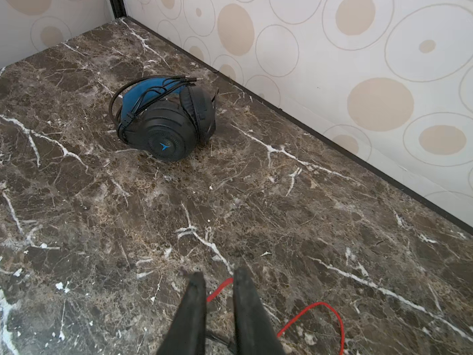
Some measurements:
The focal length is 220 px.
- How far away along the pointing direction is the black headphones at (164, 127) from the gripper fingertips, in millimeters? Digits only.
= 275
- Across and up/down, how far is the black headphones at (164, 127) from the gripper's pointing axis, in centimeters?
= 8.5 to the left and 4.1 down
